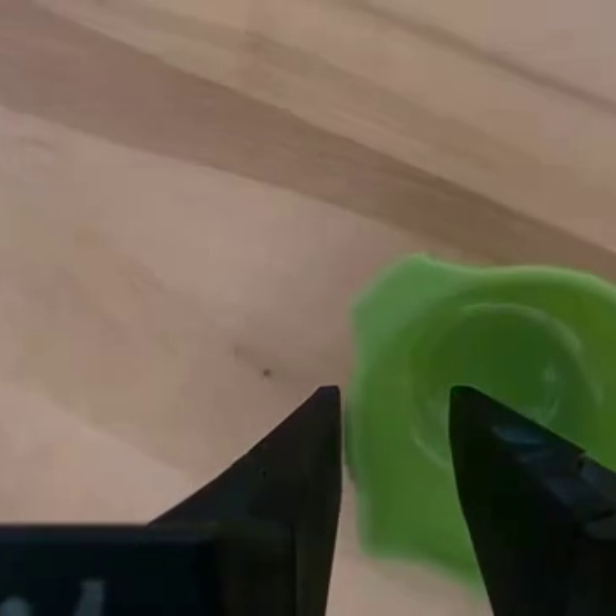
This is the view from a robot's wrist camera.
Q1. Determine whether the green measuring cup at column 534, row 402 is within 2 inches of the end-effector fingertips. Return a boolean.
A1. true

